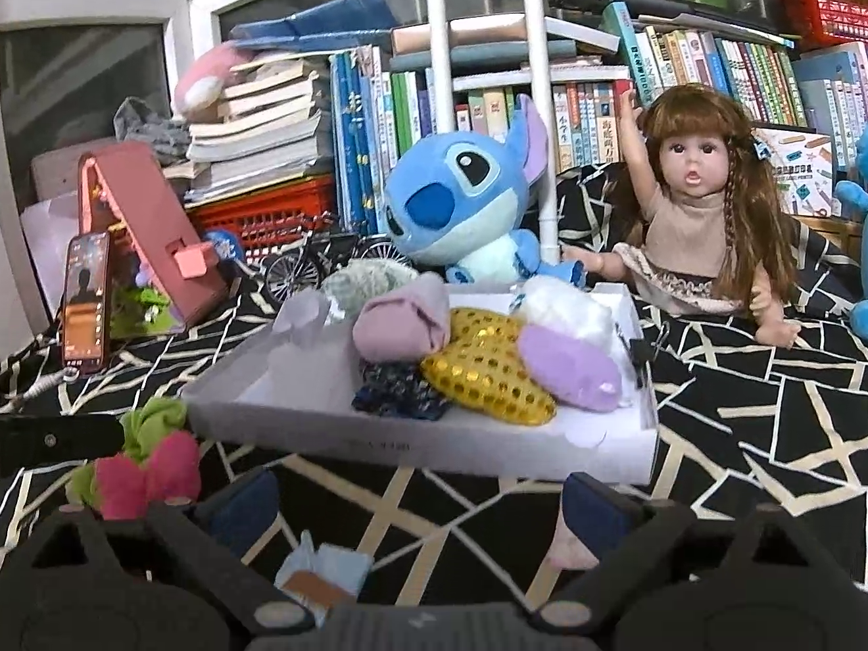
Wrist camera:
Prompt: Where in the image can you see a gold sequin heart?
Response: (489, 374)

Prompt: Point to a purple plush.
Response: (569, 367)

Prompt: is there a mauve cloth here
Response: Yes

